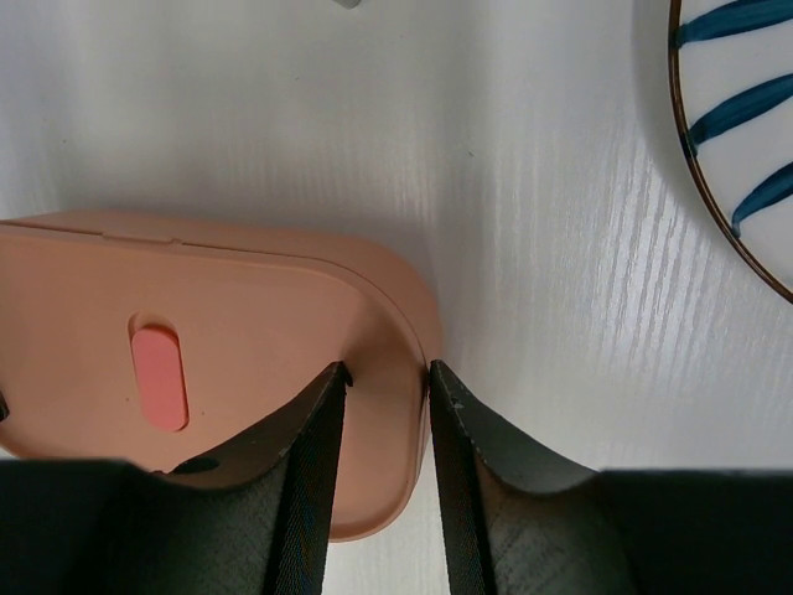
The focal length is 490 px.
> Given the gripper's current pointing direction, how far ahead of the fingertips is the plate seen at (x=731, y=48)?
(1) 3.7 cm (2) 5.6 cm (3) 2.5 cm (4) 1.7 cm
2
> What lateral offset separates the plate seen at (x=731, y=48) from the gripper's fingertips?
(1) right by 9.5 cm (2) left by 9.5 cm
1
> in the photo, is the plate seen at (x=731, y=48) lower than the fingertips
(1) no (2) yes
1
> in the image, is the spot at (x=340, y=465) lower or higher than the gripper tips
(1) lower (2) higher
1
